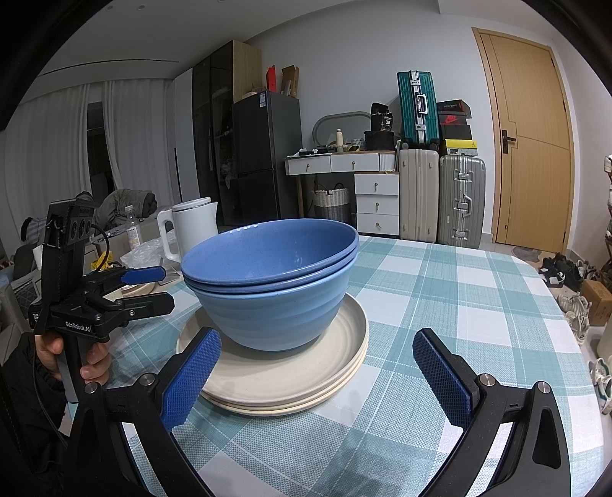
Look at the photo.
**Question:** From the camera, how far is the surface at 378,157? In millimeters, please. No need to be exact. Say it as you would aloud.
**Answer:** one thousand seven hundred fifty-eight millimetres

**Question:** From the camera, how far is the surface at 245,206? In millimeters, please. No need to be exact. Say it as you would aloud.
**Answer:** two thousand six hundred nine millimetres

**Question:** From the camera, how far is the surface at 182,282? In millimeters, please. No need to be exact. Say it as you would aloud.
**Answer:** four hundred seventy-four millimetres

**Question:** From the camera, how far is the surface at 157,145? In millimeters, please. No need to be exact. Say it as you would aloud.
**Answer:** two thousand three hundred seventy-eight millimetres

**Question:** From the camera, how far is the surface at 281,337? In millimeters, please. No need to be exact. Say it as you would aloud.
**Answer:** one hundred ninety-eight millimetres

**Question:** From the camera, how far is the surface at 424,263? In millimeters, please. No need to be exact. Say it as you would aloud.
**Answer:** four hundred seventy millimetres

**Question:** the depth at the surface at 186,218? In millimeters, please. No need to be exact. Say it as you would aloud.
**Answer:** six hundred sixty-three millimetres

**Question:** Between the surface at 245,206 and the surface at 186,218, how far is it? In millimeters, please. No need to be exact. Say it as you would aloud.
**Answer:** two thousand sixty millimetres

